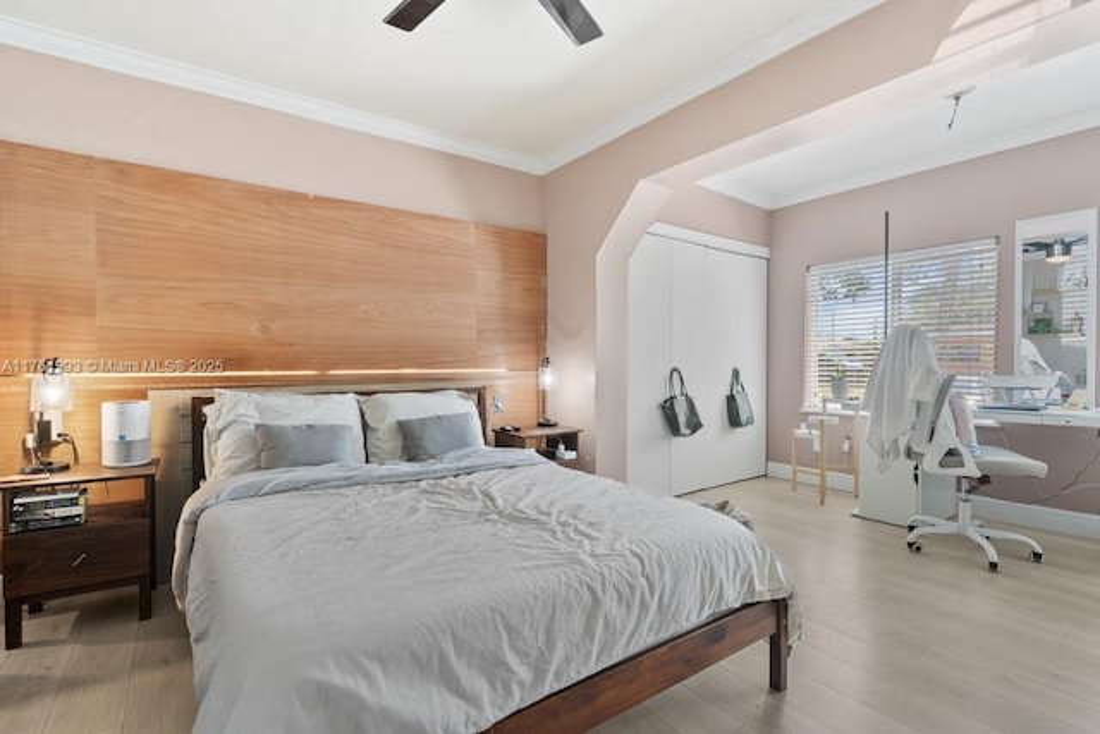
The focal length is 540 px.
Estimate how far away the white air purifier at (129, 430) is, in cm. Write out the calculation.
Edge pixels: (125, 400), (125, 467)
Real size: about 31.8 cm
Size in pixels = 467 - 400 = 67 px
Distance = focal length * real size / size in pixels = 540 * 31.8 / 67 = 256.3 cm
